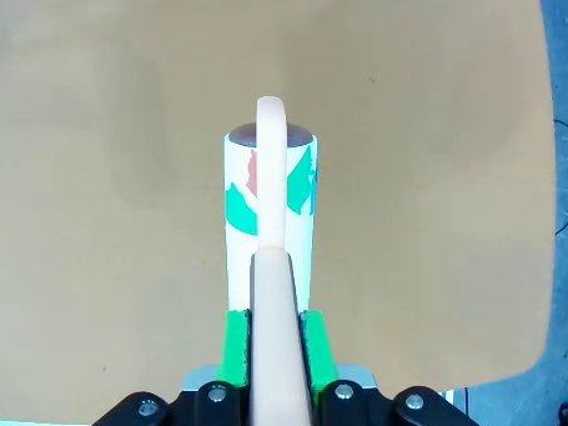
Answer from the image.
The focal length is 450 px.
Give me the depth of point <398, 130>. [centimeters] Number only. 38.0
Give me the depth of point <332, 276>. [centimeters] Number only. 40.3
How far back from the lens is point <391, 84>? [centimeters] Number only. 37.2
